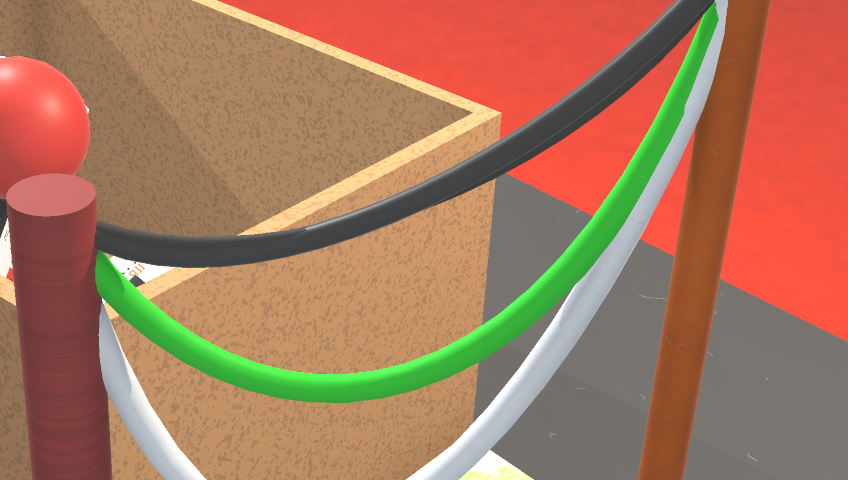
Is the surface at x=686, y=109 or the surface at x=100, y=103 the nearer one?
The surface at x=686, y=109

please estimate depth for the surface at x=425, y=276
846 millimetres

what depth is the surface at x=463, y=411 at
940 millimetres

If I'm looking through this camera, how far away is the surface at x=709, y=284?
514 millimetres

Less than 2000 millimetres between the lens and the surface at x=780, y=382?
Yes

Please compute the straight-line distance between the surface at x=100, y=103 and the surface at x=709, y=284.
637 millimetres

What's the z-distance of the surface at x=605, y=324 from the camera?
1071 millimetres

